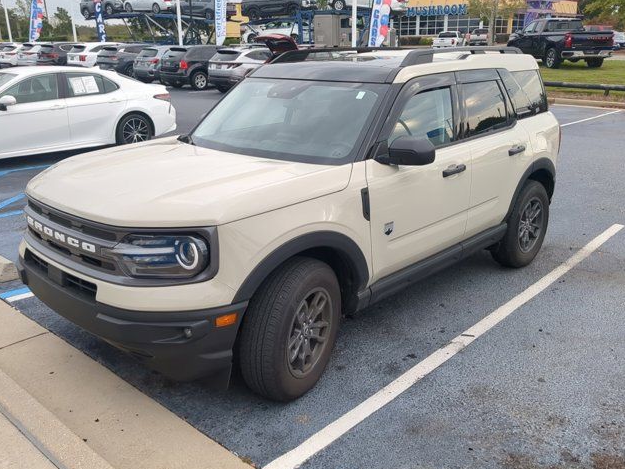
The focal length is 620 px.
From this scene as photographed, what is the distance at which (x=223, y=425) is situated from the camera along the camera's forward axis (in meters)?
3.21

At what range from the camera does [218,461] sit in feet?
9.47

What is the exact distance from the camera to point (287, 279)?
10.4ft

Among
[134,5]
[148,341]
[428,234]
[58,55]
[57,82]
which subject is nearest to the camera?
[148,341]

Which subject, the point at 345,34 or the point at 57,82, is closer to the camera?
the point at 57,82

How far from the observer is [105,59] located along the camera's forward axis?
25506 mm

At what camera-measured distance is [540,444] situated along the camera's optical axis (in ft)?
10.00

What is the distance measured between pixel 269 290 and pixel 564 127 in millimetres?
12045

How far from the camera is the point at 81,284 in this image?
308 centimetres

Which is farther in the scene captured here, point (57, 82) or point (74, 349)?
point (57, 82)

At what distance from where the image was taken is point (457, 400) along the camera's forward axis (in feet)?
11.3

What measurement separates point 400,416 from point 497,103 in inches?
108

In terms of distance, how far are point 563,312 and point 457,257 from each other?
3.00ft

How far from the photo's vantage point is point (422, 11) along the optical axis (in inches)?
2457

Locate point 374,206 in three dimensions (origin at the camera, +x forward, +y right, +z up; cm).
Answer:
(360, 36, 16)

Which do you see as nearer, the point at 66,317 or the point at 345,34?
the point at 66,317

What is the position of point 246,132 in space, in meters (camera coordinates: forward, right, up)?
(4.14, -0.44, 0.68)

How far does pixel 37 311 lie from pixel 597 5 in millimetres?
24999

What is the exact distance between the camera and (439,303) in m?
4.73

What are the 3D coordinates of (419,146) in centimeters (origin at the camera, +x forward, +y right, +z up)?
(352, 61, 50)

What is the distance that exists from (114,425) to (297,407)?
0.95 m

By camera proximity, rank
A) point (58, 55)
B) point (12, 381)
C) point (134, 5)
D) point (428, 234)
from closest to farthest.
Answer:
point (12, 381), point (428, 234), point (58, 55), point (134, 5)

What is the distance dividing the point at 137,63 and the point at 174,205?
2286 centimetres
